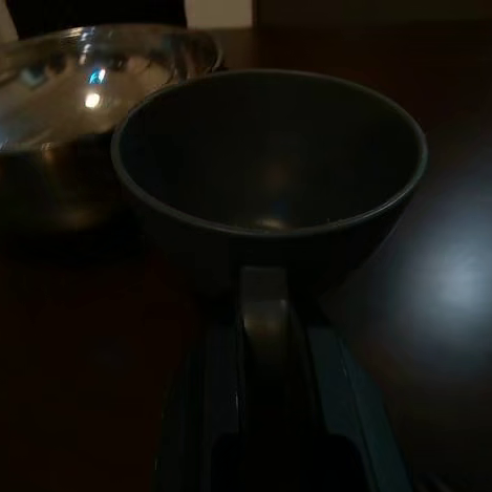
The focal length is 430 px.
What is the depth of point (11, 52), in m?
0.271
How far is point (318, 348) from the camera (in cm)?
8.1
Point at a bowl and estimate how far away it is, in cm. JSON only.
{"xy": [270, 157], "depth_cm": 18.2}
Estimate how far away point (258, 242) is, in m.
0.101
